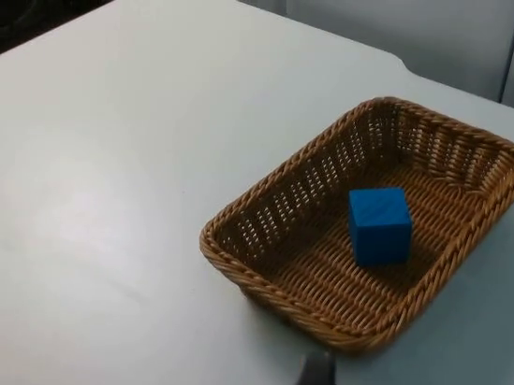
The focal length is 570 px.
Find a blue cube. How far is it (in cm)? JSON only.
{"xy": [379, 214], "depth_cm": 48.6}
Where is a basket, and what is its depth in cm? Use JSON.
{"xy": [279, 242], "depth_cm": 54.0}
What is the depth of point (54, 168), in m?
0.642
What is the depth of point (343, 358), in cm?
46.3
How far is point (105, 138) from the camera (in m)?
0.678
